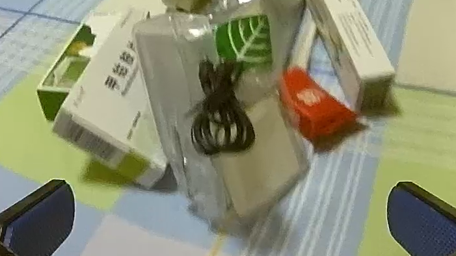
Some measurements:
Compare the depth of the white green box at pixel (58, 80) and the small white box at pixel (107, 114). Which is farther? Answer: The white green box, by depth.
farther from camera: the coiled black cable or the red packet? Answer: The red packet.
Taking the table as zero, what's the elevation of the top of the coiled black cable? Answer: Its top is 7.9 centimeters up.
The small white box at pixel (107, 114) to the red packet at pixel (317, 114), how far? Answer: They're about 13.1 centimeters apart.
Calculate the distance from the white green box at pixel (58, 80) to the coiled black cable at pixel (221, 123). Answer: I get 16.6 centimeters.
